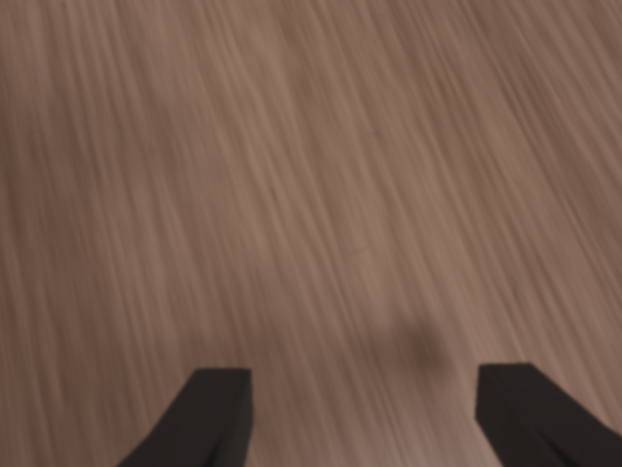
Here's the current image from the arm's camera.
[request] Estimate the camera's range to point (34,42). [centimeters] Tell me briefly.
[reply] Looks like 12.4 cm.
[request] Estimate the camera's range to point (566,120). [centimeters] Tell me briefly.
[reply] Looks like 13.2 cm.
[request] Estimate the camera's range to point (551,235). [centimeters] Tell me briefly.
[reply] Looks like 12.0 cm.
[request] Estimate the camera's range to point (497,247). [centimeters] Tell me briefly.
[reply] Looks like 11.8 cm.
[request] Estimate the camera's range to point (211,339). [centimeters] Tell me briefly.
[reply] Looks like 10.5 cm.
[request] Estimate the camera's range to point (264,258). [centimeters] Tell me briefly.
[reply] Looks like 11.2 cm.
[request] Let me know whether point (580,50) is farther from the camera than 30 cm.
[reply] No.
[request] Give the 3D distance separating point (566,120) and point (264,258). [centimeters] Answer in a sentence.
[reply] I get 10.1 cm.
